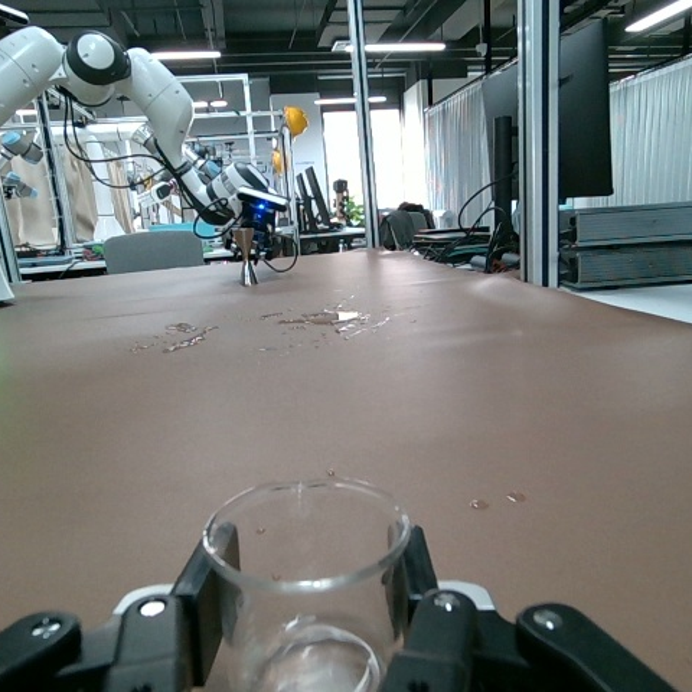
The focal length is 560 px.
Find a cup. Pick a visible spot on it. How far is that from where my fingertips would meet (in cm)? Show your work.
Where the fingertips would meet: pixel (315, 551), depth: about 16.4 cm
Cup: pixel (312, 594), depth: about 12.3 cm
Ahead = object depth - fingertip depth = 12.3 - 16.4 = -4.1 cm
Right of the fingertips: about 0.2 cm
Down from the fingertips: about -0.5 cm
Total distance = sqrt(ahead^2 + right^2 + down^2) = sqrt((-4.1)^2 + 0.2^2 + (-0.5)^2) = 4.1 cm
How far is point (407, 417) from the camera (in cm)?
37.0
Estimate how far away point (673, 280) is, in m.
0.858
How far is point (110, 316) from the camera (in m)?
0.908
